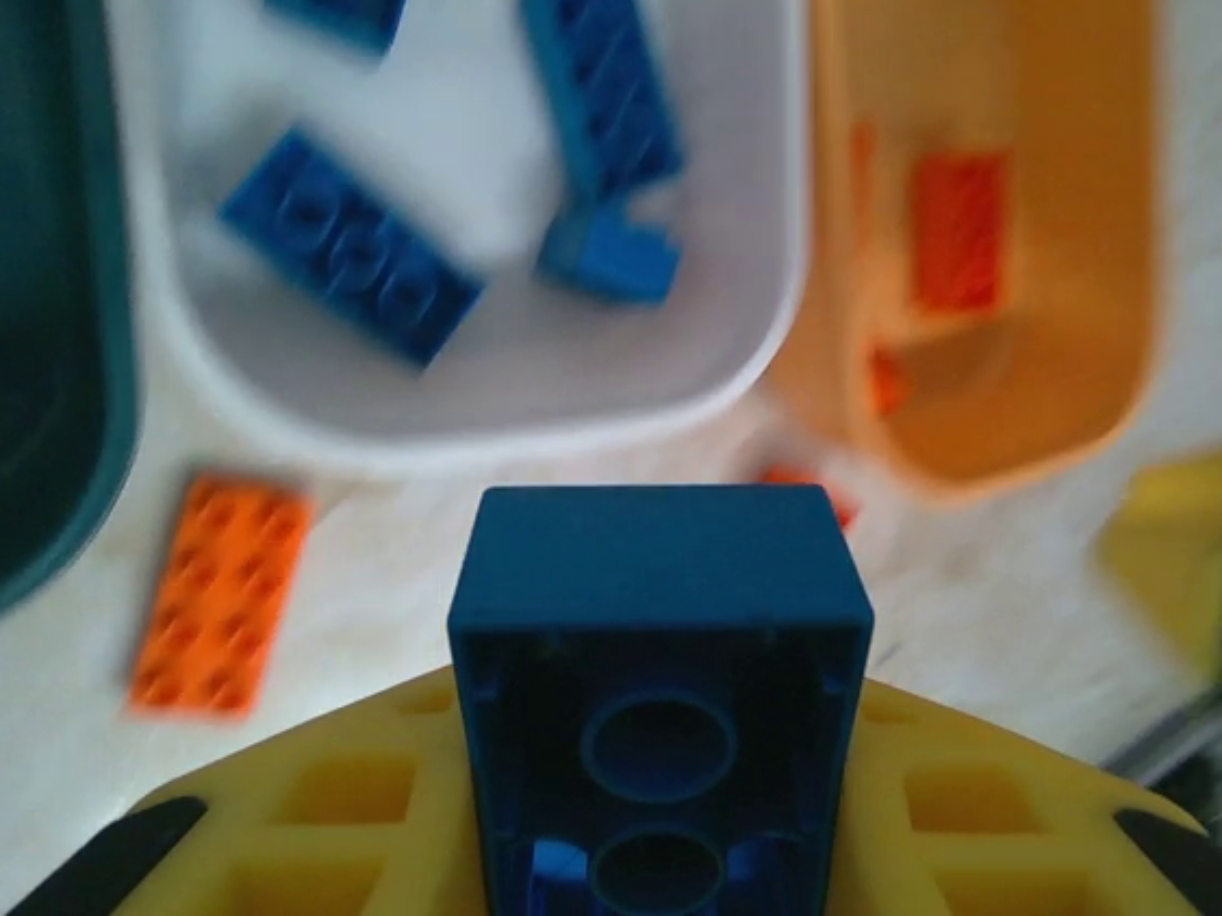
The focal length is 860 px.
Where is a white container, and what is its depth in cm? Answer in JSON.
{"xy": [548, 372], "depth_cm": 27.6}
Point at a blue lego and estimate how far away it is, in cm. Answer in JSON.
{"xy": [658, 645], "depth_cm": 6.3}
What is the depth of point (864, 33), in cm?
32.2
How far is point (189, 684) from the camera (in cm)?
22.5
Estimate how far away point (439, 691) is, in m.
0.084
